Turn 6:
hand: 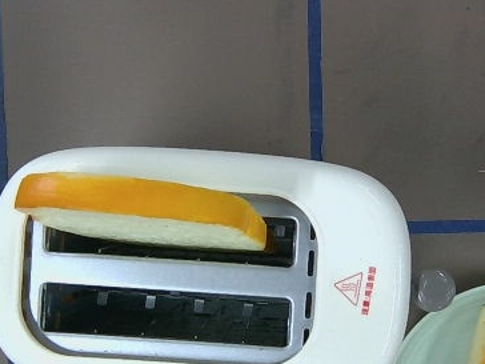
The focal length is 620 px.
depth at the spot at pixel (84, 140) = 50 centimeters
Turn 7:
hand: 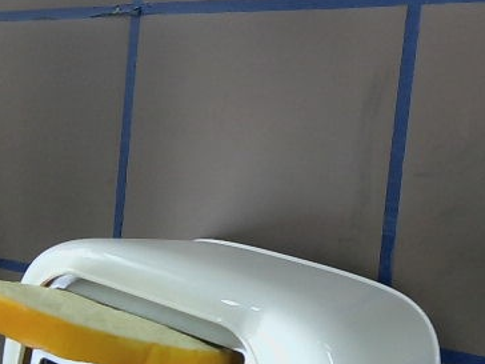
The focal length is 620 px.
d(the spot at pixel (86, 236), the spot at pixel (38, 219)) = 6 centimeters
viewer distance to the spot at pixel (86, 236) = 57 centimeters
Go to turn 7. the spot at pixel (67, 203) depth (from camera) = 59 centimeters
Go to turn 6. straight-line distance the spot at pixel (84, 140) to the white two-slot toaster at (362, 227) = 26 centimeters
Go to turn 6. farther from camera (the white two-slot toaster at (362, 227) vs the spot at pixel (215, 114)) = the spot at pixel (215, 114)
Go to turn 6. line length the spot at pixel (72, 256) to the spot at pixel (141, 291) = 4 centimeters
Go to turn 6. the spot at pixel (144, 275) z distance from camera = 33 centimeters
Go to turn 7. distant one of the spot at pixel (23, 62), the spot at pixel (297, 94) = the spot at pixel (23, 62)
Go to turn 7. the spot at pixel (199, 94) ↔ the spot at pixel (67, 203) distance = 17 centimeters
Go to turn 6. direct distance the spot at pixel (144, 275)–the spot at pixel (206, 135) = 18 centimeters
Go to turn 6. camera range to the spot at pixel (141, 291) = 35 centimeters
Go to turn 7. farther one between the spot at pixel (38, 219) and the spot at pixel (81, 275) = the spot at pixel (38, 219)
